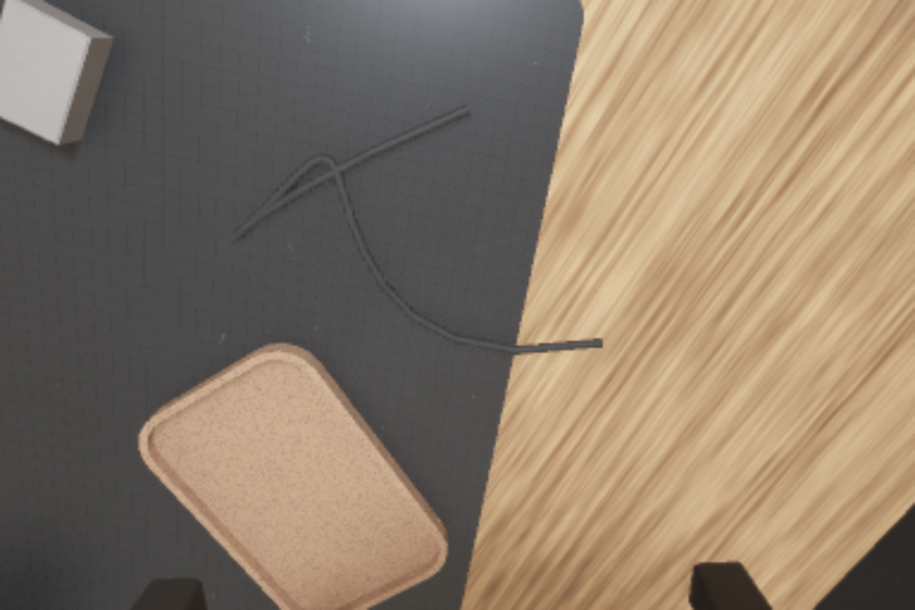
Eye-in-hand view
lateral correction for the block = 16.9 cm to the left
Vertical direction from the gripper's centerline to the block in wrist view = up
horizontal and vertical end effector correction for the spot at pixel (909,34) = 20.6 cm to the right / 10.0 cm up
